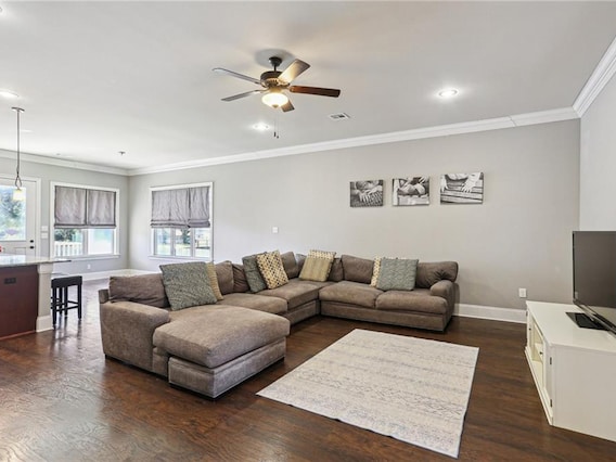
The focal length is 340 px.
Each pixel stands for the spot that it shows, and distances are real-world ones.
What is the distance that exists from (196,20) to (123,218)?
25.1ft

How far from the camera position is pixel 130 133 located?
5.48m

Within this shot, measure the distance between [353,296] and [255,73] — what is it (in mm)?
3051

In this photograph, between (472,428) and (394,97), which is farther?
(394,97)

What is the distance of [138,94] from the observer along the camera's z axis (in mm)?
3863

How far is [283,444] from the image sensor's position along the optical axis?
2019 mm

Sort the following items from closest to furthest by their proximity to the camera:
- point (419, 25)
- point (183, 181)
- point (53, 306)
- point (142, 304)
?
point (419, 25)
point (142, 304)
point (53, 306)
point (183, 181)

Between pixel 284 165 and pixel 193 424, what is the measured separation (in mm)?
5016

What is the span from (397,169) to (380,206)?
0.65 meters

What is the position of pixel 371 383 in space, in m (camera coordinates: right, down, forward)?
(0.53, 1.26, 2.77)

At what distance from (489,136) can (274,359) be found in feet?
13.7

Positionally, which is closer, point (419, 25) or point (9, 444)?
point (9, 444)

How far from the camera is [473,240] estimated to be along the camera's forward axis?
190 inches

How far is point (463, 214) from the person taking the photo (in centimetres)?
489

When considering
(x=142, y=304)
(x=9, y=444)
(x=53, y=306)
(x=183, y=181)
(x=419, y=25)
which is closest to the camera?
(x=9, y=444)

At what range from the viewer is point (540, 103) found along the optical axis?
4.04 m

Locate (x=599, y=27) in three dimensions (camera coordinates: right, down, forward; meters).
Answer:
(2.21, -1.54, 2.51)

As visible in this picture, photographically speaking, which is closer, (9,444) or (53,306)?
(9,444)

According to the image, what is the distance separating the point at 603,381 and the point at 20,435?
3.64 meters

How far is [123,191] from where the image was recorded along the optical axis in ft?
29.1

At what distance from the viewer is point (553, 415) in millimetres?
2179

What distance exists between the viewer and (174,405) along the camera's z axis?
2.48 meters

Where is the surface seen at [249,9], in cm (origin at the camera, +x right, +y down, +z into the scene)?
(-40, -154, 234)
